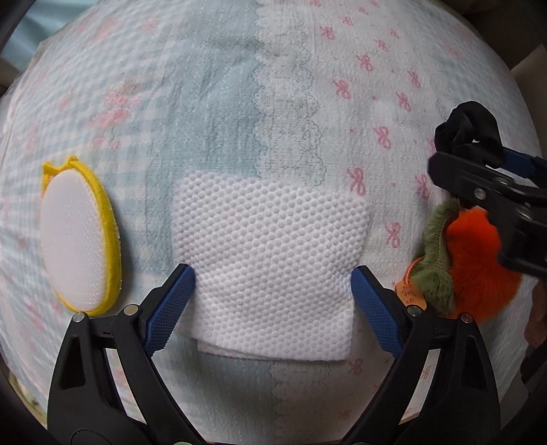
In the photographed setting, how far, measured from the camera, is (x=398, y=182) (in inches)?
4.37

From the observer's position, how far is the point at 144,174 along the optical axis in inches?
4.23

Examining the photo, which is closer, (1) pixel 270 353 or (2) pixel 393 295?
(2) pixel 393 295

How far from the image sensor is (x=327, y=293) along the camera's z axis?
105 mm

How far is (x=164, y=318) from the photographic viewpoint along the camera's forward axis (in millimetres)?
71

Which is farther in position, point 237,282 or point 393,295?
point 237,282

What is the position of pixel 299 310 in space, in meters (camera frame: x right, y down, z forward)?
(0.014, 0.054, 0.104)

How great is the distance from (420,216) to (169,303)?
14.5cm

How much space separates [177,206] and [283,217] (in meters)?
0.06

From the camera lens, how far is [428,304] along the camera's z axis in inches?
3.06

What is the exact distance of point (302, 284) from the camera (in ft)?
0.35

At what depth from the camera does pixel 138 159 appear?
108mm

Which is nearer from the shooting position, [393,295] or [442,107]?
[393,295]

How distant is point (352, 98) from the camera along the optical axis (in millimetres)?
114

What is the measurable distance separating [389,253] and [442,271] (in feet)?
0.12

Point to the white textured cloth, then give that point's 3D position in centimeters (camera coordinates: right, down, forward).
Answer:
(270, 253), at (-0.2, 2.2, 10.7)

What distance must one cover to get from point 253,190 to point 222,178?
0.060 feet

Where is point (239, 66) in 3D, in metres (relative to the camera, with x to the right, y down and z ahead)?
(-0.023, -0.095, 0.115)
